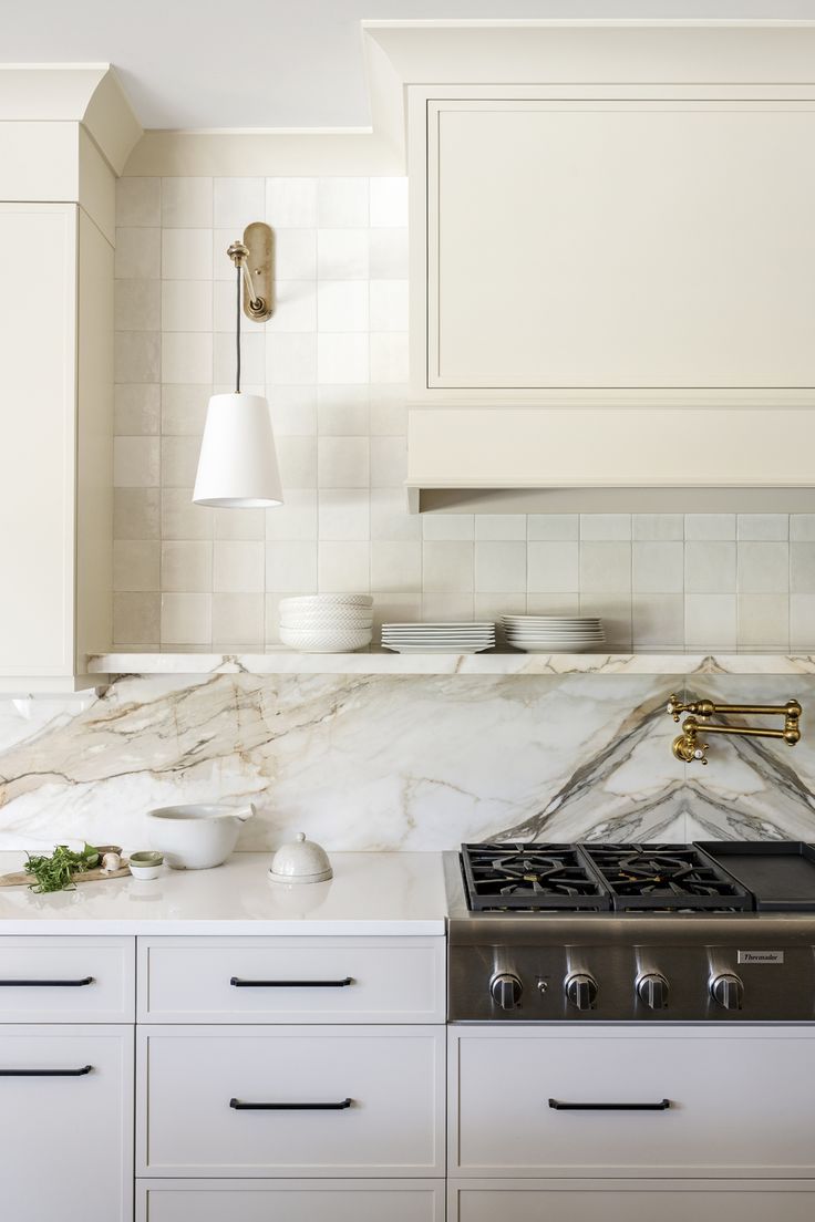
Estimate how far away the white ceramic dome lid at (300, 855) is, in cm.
200.0
